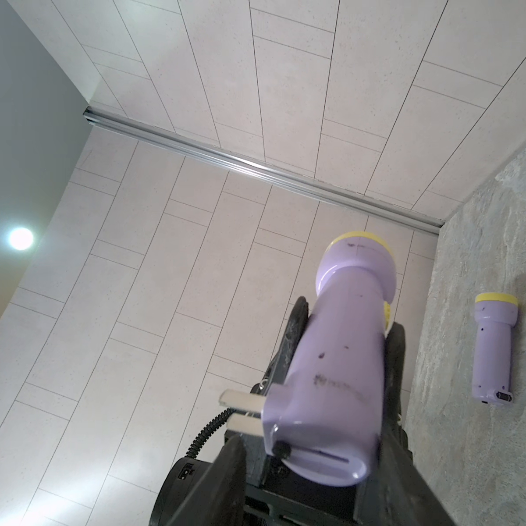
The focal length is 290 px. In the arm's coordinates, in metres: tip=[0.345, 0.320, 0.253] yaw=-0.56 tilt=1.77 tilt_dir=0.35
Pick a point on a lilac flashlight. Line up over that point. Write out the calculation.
Lilac flashlight: at (496, 307)
Spot straight below the gripper: (321, 452)
Error right in the picture: about 0.145 m
Error up in the picture: about 0.255 m
Picture right, in the arm's axes = (cos(yaw), sin(yaw)) = (cos(-0.56), sin(-0.56)) = (0.847, -0.531)
Picture up, in the arm's axes = (-sin(yaw), cos(yaw)) = (0.531, 0.847)
Move = error right * picture right + error up * picture up = 0.145 * (0.847, -0.531) + 0.255 * (0.531, 0.847) = (0.258, 0.139) m
Goal = tip + move = (0.345, 0.320) + (0.258, 0.139) = (0.603, 0.459) m
Length of the move = sqrt(0.258^2 + 0.139^2) = 0.293 m
Lined up to begin with (within 0.02 m)? 0.293 >= 0.02, so no
